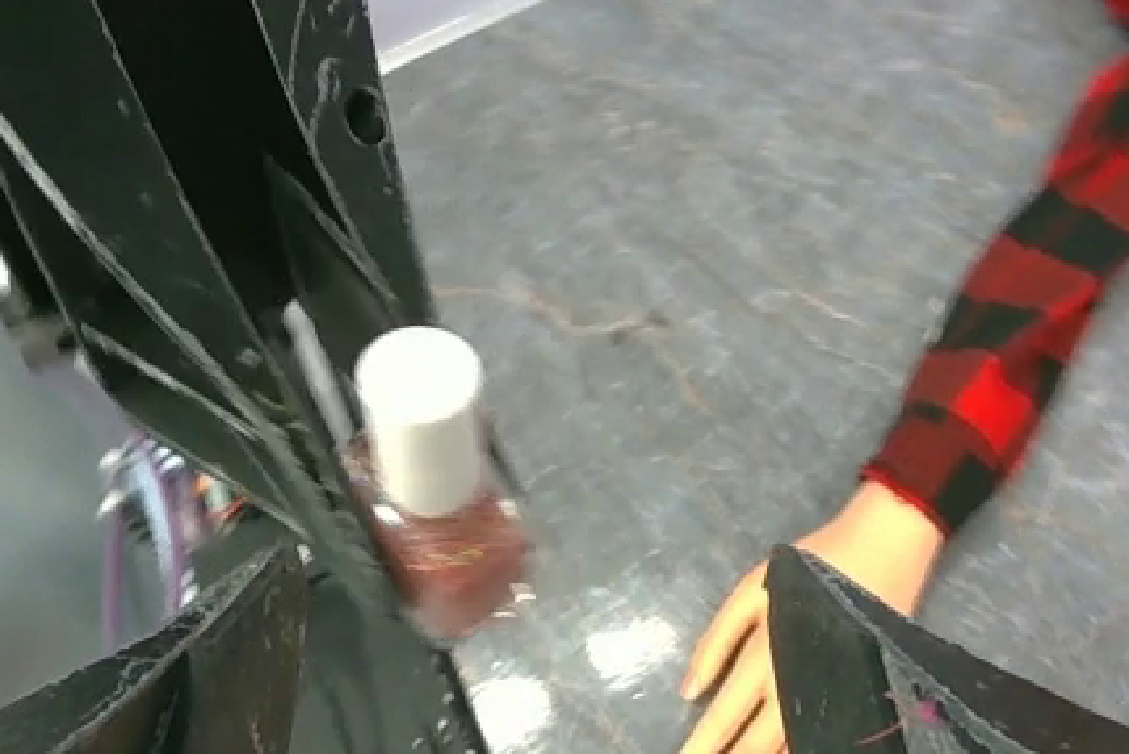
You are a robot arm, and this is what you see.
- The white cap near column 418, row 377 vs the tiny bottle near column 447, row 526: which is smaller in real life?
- The white cap.
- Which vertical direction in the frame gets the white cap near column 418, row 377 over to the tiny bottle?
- Down.
